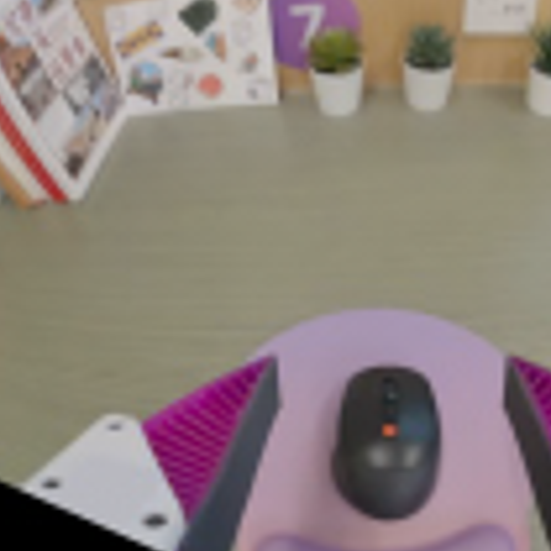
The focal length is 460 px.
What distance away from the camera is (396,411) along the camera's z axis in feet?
0.87

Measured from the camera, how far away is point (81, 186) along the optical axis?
495 millimetres

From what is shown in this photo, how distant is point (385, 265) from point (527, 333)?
0.430 feet

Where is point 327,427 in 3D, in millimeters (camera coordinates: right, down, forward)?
(32, 107, 308)

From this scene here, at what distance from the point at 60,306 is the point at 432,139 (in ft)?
1.40

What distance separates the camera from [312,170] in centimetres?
46.0

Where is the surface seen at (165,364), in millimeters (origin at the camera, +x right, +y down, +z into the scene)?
(-92, 74, 365)

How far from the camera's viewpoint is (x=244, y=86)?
52.8 cm

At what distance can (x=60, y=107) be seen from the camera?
460mm

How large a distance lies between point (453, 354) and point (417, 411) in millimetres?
75

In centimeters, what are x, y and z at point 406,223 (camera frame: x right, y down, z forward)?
(11.7, -4.6, 40.1)

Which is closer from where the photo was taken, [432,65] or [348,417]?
[348,417]

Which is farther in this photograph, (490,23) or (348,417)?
(490,23)

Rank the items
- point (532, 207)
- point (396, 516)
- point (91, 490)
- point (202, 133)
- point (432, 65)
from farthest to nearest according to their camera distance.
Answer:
point (202, 133) > point (432, 65) > point (532, 207) > point (396, 516) > point (91, 490)

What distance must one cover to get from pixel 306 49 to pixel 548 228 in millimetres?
340

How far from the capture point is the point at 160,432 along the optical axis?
117 millimetres

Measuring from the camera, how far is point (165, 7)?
0.47m

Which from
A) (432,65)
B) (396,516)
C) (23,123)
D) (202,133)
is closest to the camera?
(396,516)

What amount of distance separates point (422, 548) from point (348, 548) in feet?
0.15

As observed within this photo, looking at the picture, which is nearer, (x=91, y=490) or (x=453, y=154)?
(x=91, y=490)

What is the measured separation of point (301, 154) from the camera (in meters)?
0.48

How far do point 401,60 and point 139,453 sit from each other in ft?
1.71

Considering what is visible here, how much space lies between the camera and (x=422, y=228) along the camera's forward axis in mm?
395
